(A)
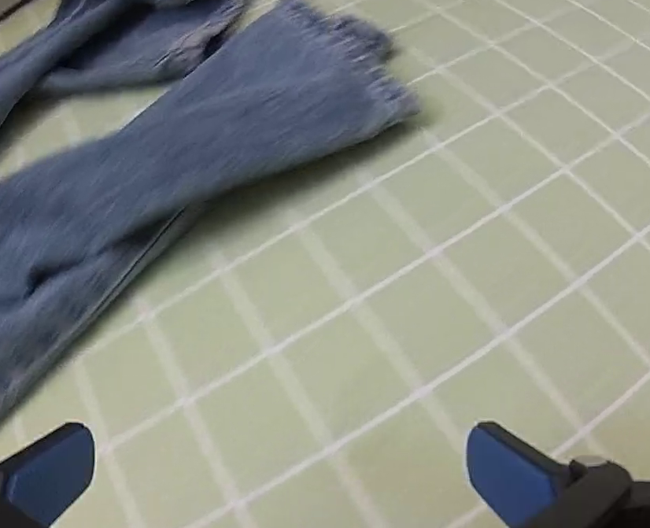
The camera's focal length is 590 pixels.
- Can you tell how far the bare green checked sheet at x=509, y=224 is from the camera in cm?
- In this image, the depth of the bare green checked sheet at x=509, y=224 is roughly 22.7 cm.
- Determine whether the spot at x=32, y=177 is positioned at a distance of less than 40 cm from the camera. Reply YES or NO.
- YES.
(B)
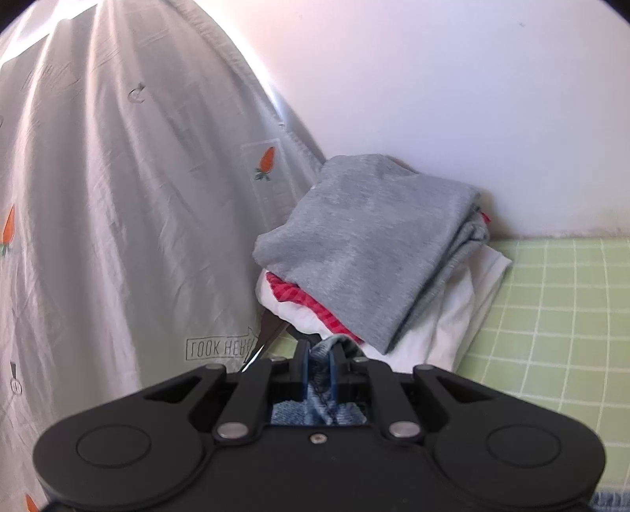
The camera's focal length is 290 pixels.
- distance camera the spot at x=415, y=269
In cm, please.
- The spot at x=415, y=269 has a depth from the camera of 28.6 cm.
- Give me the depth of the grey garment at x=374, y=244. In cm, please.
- The grey garment at x=374, y=244 lies at roughly 30.5 cm from the camera.
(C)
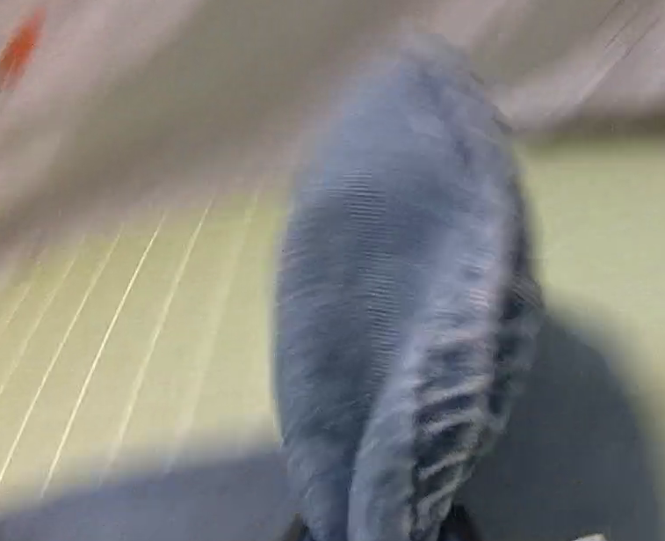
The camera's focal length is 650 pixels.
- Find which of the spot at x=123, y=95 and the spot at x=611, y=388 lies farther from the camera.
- As for the spot at x=123, y=95 and the spot at x=611, y=388, the farther away is the spot at x=123, y=95.
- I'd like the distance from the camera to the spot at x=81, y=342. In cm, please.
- The depth of the spot at x=81, y=342 is 37.1 cm.
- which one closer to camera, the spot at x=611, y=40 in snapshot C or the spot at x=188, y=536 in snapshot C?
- Checking the spot at x=611, y=40 in snapshot C against the spot at x=188, y=536 in snapshot C, the one with less depth is the spot at x=188, y=536 in snapshot C.
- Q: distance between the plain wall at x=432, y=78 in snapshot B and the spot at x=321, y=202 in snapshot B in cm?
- In the real scene, the plain wall at x=432, y=78 in snapshot B and the spot at x=321, y=202 in snapshot B are separated by 22.6 cm, point to point.
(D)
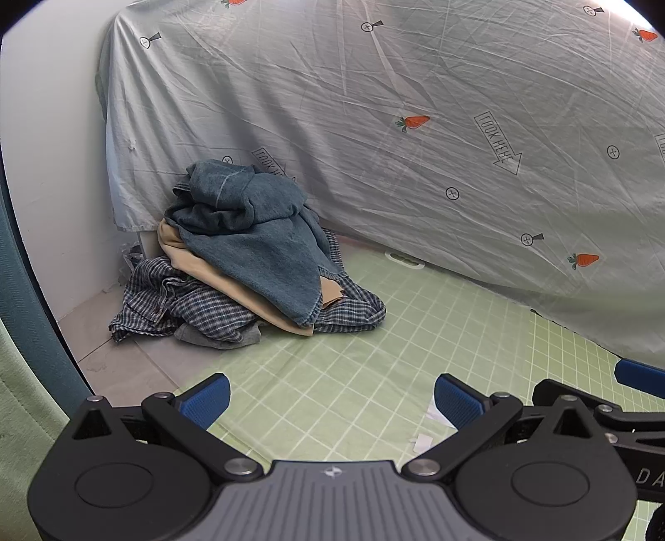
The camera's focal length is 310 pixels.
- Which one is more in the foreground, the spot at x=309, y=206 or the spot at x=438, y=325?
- Of the spot at x=309, y=206 and the spot at x=438, y=325, the lower depth value goes to the spot at x=438, y=325.
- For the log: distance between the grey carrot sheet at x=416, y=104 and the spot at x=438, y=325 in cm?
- A string stretched from the grey carrot sheet at x=416, y=104 to the spot at x=438, y=325 would measure 45.0 cm.
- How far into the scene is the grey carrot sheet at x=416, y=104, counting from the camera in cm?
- The camera sees the grey carrot sheet at x=416, y=104 at a depth of 53.1 cm.
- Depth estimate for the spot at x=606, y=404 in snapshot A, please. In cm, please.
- The spot at x=606, y=404 in snapshot A has a depth from the camera of 17.8 cm.
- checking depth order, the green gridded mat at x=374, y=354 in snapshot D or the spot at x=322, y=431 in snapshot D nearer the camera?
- Between the green gridded mat at x=374, y=354 in snapshot D and the spot at x=322, y=431 in snapshot D, the one that comes first in depth is the spot at x=322, y=431 in snapshot D.
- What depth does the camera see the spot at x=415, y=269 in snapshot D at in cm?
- Along the camera's viewing axis, the spot at x=415, y=269 in snapshot D is 67.4 cm out.
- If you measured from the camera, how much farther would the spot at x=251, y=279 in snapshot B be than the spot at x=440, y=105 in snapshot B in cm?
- From the camera, the spot at x=251, y=279 in snapshot B is more distant than the spot at x=440, y=105 in snapshot B by 15.7 cm.
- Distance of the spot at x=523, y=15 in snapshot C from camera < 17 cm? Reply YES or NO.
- NO.
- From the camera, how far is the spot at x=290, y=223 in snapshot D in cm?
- The scene depth at the spot at x=290, y=223 in snapshot D is 50.8 cm.
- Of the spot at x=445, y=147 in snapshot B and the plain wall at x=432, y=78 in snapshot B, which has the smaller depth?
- Comparing how far the spot at x=445, y=147 in snapshot B and the plain wall at x=432, y=78 in snapshot B are from the camera, the nearer is the plain wall at x=432, y=78 in snapshot B.
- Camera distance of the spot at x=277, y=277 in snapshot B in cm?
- The z-distance from the camera to the spot at x=277, y=277 in snapshot B is 39.9 cm.
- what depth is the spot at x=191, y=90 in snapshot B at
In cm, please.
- The spot at x=191, y=90 in snapshot B lies at roughly 36.6 cm from the camera.
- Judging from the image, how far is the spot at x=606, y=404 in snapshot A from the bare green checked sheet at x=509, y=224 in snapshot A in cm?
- The spot at x=606, y=404 in snapshot A and the bare green checked sheet at x=509, y=224 in snapshot A are 8.2 cm apart.
